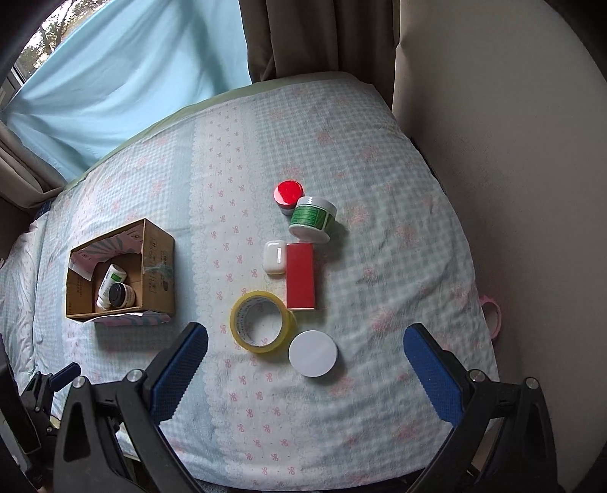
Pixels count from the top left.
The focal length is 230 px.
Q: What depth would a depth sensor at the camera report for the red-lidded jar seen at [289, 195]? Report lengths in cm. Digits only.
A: 39.6
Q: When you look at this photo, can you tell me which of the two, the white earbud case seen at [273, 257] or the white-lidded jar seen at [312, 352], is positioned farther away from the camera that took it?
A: white earbud case
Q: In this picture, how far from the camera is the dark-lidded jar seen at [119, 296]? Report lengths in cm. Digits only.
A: 36.9
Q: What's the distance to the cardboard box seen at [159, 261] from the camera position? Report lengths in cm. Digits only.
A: 37.7
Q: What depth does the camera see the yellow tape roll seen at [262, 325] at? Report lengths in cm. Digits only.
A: 37.6
